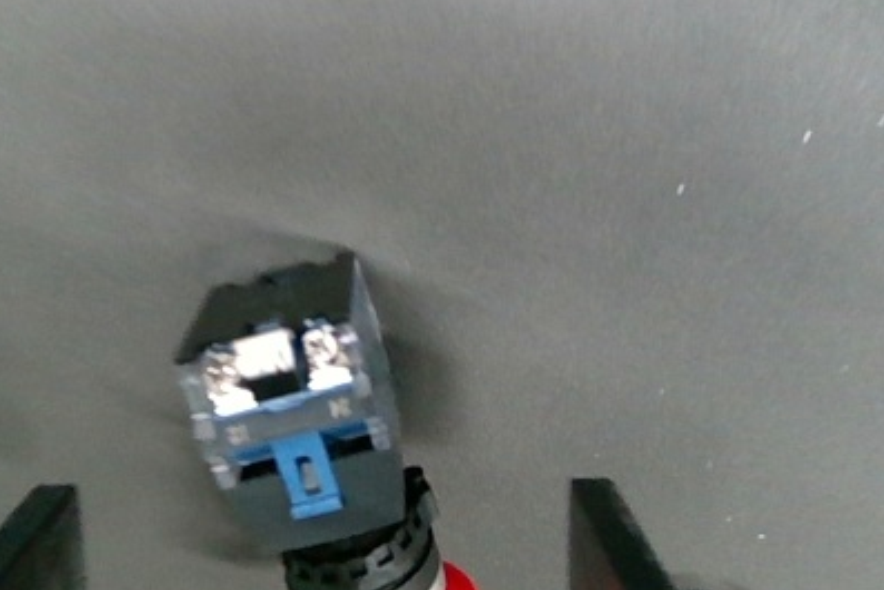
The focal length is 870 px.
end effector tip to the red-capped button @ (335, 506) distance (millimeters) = 24
